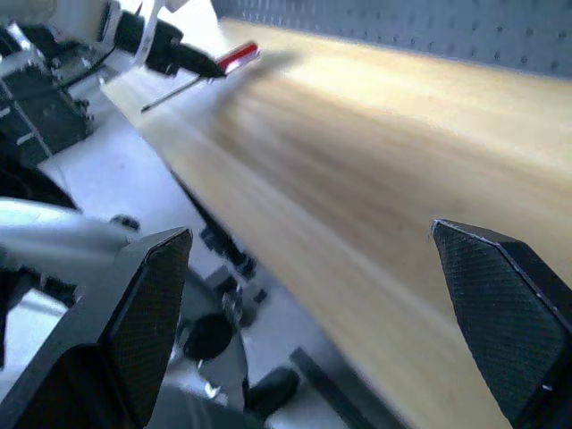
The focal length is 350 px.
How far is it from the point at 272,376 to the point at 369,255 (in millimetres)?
719

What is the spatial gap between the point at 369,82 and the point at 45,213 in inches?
15.51

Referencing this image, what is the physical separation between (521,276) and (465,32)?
367 millimetres

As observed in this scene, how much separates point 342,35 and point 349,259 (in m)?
0.384

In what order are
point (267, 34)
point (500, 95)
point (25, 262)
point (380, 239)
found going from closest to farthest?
1. point (380, 239)
2. point (500, 95)
3. point (25, 262)
4. point (267, 34)

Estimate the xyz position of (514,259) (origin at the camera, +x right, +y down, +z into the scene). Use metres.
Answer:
(0.048, 0.009, 0.071)

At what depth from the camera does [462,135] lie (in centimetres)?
28.5

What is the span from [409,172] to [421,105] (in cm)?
9.4

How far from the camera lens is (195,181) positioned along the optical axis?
0.356 metres

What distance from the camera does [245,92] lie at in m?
0.459

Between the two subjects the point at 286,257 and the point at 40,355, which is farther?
the point at 286,257

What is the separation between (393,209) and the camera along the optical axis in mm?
254

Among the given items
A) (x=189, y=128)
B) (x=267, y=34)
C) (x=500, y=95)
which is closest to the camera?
(x=500, y=95)

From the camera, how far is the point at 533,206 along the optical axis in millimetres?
222

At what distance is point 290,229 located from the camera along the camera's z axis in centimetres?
27.1

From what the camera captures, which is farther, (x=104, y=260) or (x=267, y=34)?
(x=267, y=34)

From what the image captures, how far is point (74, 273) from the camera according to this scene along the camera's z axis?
0.402 metres

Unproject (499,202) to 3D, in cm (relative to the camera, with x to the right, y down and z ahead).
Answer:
(14.5, -0.8, 23.1)

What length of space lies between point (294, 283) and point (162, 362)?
0.163 meters

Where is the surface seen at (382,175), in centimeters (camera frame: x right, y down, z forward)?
(8.2, -3.1, 28.1)

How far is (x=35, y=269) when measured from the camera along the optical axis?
0.379 meters

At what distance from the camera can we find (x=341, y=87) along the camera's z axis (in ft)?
1.305

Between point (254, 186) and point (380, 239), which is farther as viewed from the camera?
point (254, 186)
